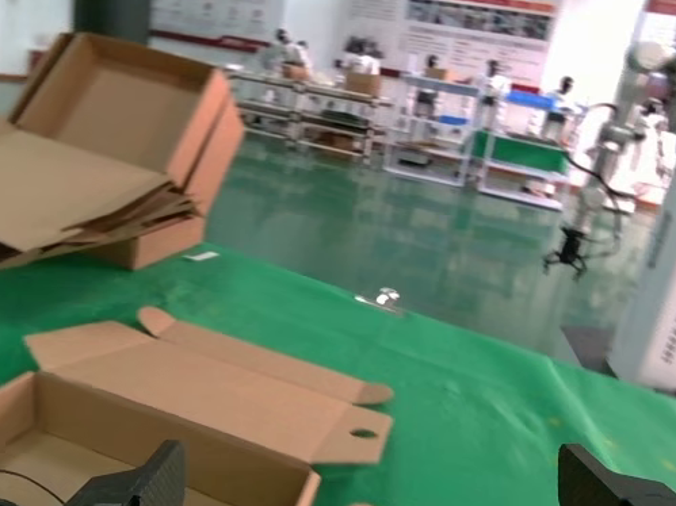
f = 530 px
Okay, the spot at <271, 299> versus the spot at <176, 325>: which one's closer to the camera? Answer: spot at <176, 325>
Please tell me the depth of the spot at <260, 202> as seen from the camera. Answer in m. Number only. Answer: 3.8
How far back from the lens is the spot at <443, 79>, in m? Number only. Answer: 5.4
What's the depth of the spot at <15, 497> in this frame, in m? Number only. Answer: 0.4
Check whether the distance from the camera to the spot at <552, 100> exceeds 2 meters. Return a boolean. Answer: true
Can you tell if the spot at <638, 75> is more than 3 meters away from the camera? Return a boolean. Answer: false
